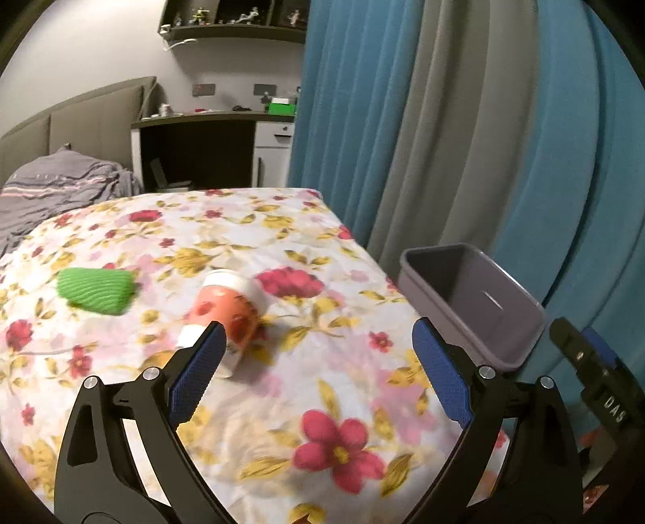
camera-to-point (490, 80) distance (cm): 26.8
depth to the cup at pixel (227, 312) (cm): 19.1
depth at point (290, 218) (cm): 48.1
how much farther point (290, 55) is than the bed at pixel (250, 250) (cm): 101.6
nearer the camera, point (485, 361) or point (142, 171): point (485, 361)
3D dist point (290, 218) to the bed at pixel (250, 250) (cm): 13.8
